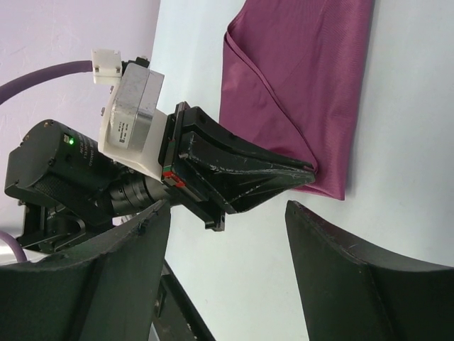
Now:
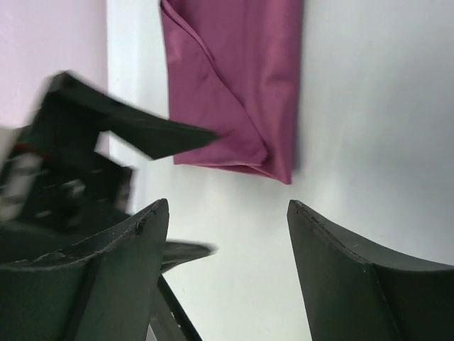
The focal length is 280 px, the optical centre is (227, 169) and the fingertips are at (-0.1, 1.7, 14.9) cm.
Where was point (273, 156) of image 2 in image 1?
[327, 176]
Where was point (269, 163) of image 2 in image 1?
[321, 182]
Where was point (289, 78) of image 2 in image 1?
[349, 114]
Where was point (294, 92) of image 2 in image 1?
[351, 126]
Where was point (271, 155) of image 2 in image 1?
[325, 175]
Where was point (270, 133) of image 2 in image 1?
[328, 158]
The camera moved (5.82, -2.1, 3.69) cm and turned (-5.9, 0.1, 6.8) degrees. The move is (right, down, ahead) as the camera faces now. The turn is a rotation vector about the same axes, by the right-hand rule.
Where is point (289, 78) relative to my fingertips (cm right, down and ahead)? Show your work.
Match in image 1: (349, 114)
Lens distortion: small
Corrected for the turn = (349, 114) rotated by (5.9, -0.1, -6.8) degrees = (343, 69)
Disparity in x = 343 - 289 = 54 px
Pixels from centre = 343 - 227 = 116 px
Depth = (focal length * move right - pixels from centre * move ahead) / disparity = (280 * 5.82 - 116 * 3.69) / 54 = (1629.6 - 428.04) / 54 = 1201.56 / 54 = 22.3 cm
Right of the camera = (x - centre x) * depth / focal length = (289 - 227) * 22.3 / 280 = 4.9 cm
Down from the camera = (y - centre y) * depth / focal length = (78 - 169) * 22.3 / 280 = -7.2 cm
From the fingertips = (right, down, depth) - fingertips = (4.9, -7.2, 22.3) - (-0.1, 1.7, 14.9) = (5.0, -8.9, 7.4) cm
Between the fingers? no
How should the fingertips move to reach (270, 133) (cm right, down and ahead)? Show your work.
Match in image 1: (328, 158)
Lens distortion: small
Corrected for the turn = (328, 158) rotated by (5.9, -0.1, -6.8) degrees = (325, 117)
Disparity in x = 325 - 270 = 55 px
Pixels from centre = 325 - 227 = 98 px
Depth = (focal length * move right - pixels from centre * move ahead) / disparity = (280 * 5.82 - 98 * 3.69) / 55 = (1629.6 - 361.62) / 55 = 1267.98 / 55 = 23.1 cm
Right of the camera = (x - centre x) * depth / focal length = (270 - 227) * 23.1 / 280 = 3.5 cm
Down from the camera = (y - centre y) * depth / focal length = (133 - 169) * 23.1 / 280 = -3.0 cm
From the fingertips = (right, down, depth) - fingertips = (3.5, -3.0, 23.1) - (-0.1, 1.7, 14.9) = (3.6, -4.7, 8.2) cm
Between the fingers? no
